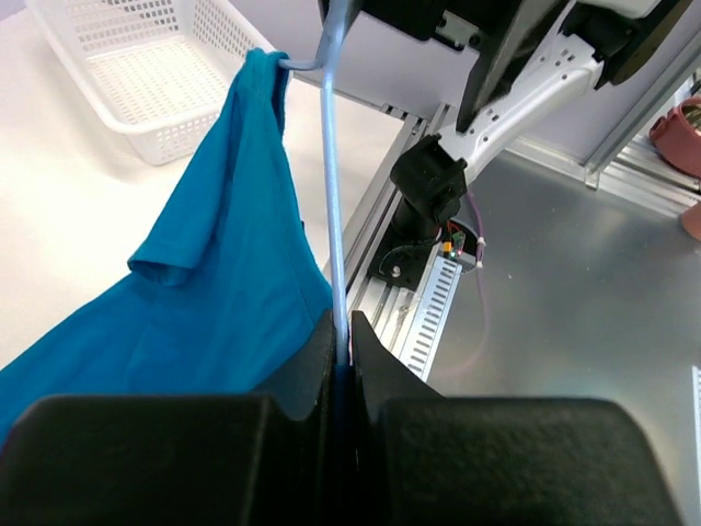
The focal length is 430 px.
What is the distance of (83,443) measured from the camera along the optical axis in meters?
0.032

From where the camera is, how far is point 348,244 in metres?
0.592

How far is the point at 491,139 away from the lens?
48.1cm

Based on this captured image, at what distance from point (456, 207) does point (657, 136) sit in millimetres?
568

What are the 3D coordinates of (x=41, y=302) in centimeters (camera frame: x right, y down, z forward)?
(-35.4, 4.1, 48.0)

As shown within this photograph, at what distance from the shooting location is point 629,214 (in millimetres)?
707

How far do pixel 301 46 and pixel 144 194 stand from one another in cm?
41.9

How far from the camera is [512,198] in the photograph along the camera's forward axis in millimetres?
683

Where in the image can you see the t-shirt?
(220, 264)

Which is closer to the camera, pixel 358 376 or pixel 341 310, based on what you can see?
pixel 358 376

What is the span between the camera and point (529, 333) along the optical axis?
21.91 inches

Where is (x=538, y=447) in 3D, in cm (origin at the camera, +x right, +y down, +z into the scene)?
(1.4, 1.4, 3.2)

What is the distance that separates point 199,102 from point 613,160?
735mm

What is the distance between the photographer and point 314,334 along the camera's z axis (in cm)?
11.7

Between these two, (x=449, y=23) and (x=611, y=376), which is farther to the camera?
(x=611, y=376)

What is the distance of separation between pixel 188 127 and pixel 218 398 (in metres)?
0.595

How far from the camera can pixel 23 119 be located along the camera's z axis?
0.612 m
